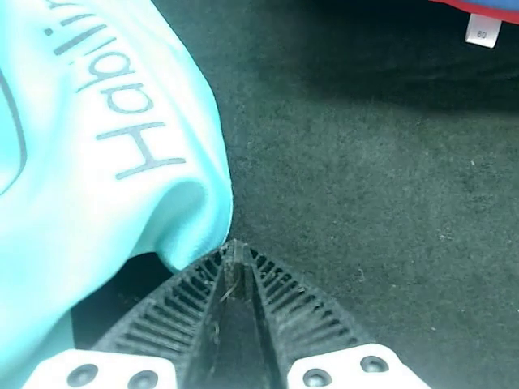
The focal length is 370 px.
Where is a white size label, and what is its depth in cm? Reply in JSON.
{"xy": [483, 27], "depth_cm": 17.5}
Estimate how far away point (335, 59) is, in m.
0.175
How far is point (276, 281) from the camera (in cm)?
10.5
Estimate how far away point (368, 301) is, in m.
0.148
